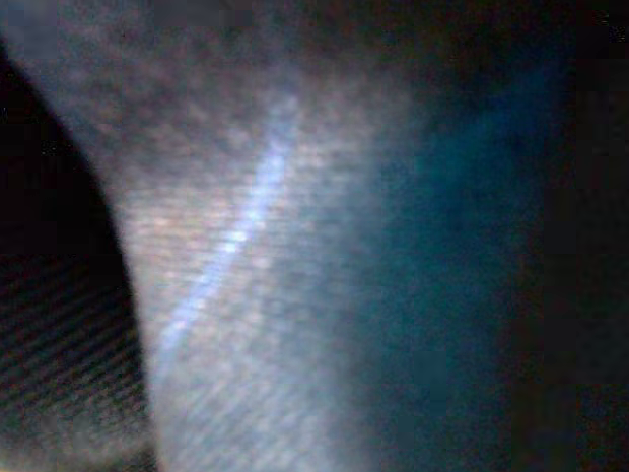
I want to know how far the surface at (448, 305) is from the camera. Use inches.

about 2.1 in

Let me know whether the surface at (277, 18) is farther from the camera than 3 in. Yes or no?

no

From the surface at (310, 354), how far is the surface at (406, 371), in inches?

about 0.5 in

